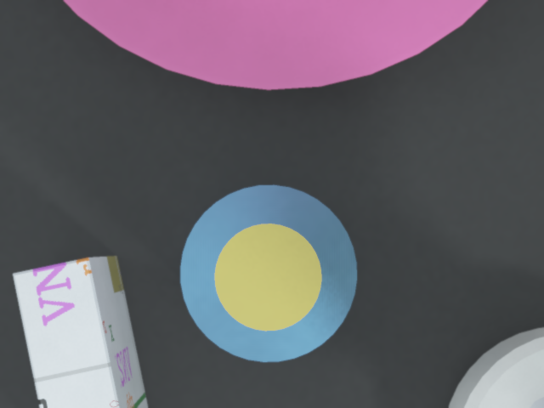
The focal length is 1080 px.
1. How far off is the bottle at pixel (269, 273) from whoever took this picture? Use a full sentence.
The distance between the lens and the bottle at pixel (269, 273) is 30.1 centimeters.
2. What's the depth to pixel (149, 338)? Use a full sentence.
The camera is separated from pixel (149, 338) by 44.5 centimeters.
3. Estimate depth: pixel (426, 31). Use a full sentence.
The camera's distance to pixel (426, 31) comes out to 42.7 centimeters.
